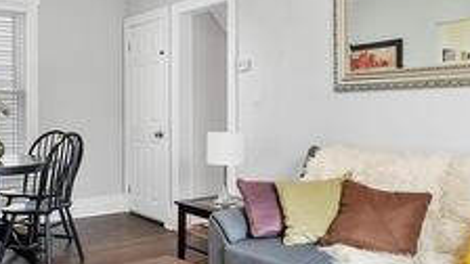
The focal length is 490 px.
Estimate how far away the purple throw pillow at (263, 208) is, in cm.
260.4
